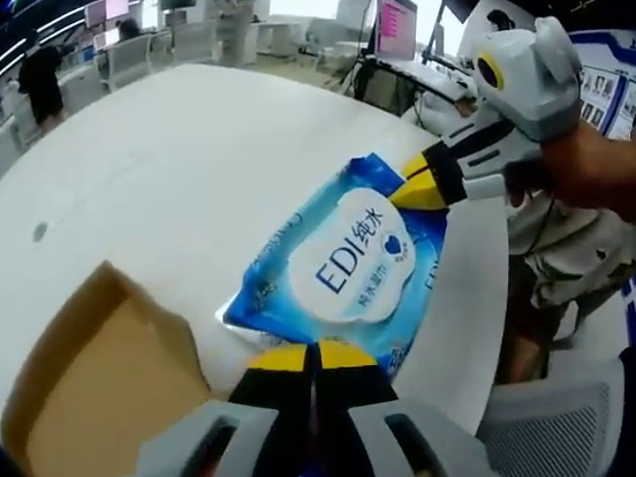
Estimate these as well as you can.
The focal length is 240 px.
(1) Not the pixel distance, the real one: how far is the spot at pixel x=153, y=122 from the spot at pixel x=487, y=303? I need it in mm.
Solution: 647
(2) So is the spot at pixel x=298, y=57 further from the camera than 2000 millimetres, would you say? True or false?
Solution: True.
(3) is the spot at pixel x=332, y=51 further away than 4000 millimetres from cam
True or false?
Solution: False.
